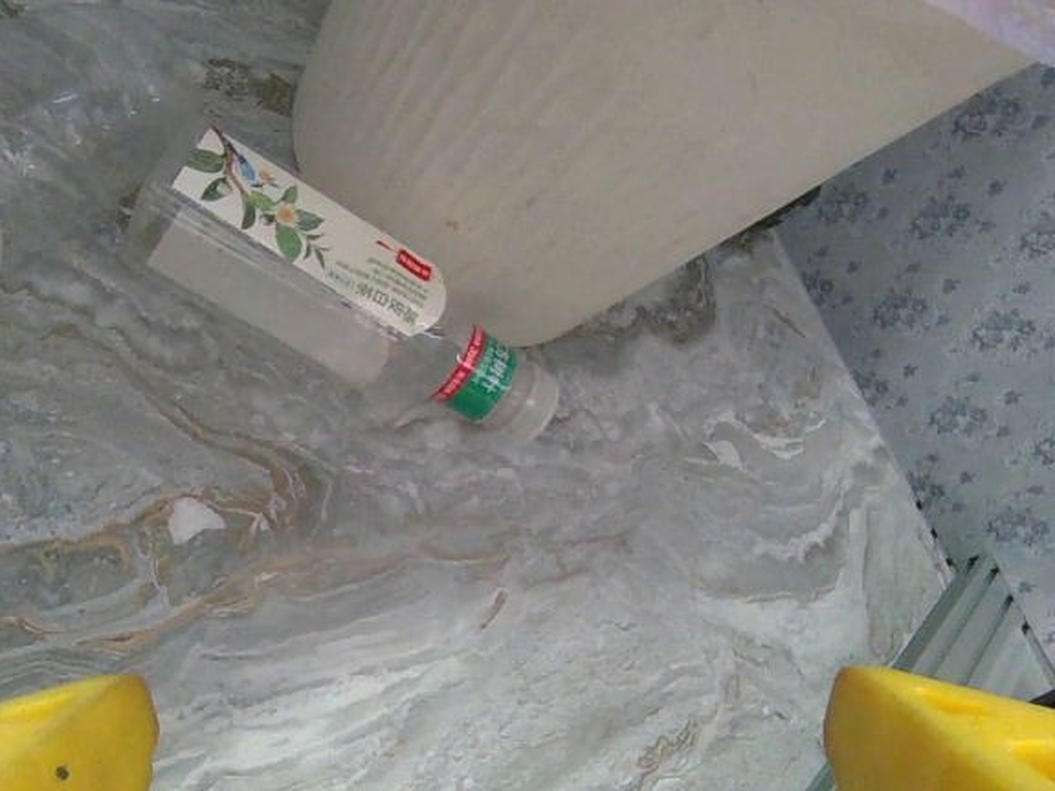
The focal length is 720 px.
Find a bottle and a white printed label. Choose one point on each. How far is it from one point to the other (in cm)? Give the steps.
Bottle: at (17, 129), depth ≈ 24.1 cm
White printed label: at (230, 178), depth ≈ 28.1 cm
Gap in the image plane ≈ 5.9 cm
Depth gap = 28.1 − 24.1 = 4.0 cm
Straight-line distance = √(gap in the image plane² + depth gap²) = √(5.9² + 4.0²) = 7.1 cm
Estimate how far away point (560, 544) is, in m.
0.393
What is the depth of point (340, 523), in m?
0.325
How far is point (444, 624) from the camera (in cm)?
33.7
